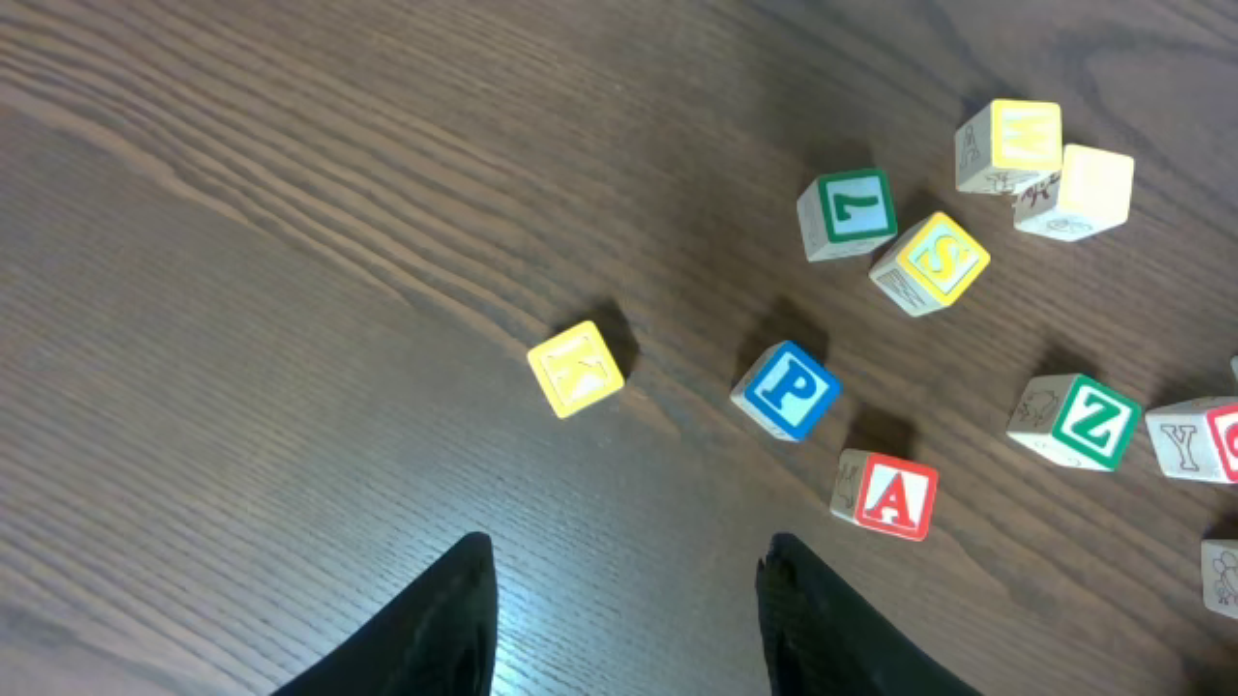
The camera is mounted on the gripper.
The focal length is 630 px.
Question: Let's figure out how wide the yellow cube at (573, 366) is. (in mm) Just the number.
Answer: 29

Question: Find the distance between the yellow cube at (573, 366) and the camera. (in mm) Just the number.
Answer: 251

